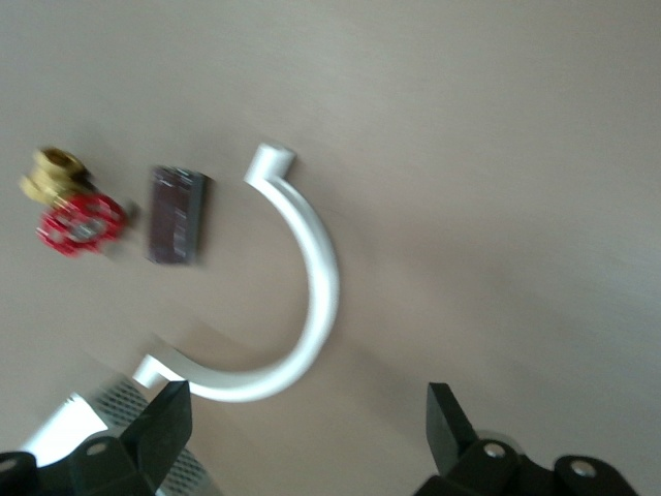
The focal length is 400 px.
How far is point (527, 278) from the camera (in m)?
0.233
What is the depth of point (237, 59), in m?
0.249
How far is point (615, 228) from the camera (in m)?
0.217
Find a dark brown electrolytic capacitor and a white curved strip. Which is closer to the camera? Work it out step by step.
Dark brown electrolytic capacitor: at (178, 188), depth ≈ 25.4 cm
White curved strip: at (163, 364), depth ≈ 28.5 cm
Depths: 25.4 < 28.5
Closer to the camera: dark brown electrolytic capacitor
